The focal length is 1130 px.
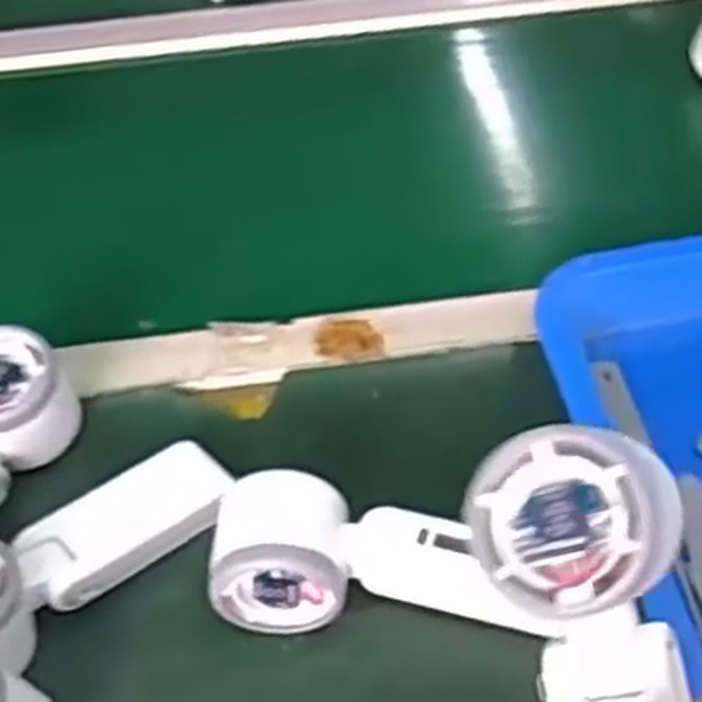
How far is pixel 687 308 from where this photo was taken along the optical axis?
2.046 feet

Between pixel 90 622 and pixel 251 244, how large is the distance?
1.959ft

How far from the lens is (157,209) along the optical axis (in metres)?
1.028

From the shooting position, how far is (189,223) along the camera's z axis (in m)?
1.042

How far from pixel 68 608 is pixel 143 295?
55.0 cm

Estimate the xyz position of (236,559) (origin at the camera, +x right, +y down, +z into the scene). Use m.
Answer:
(-0.049, 0.090, 0.484)

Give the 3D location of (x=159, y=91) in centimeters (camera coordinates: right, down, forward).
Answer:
(-16.5, -22.2, 100.5)

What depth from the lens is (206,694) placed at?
1.593ft

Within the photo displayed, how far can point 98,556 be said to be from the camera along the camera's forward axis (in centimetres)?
51.8

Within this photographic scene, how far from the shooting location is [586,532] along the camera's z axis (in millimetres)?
330

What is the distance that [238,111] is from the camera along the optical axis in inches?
40.56

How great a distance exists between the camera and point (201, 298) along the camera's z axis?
3.459 ft

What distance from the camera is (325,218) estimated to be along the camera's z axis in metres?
1.074

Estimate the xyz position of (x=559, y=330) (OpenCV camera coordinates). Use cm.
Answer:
(10.7, -1.0, 58.0)

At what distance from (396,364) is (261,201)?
0.478 metres
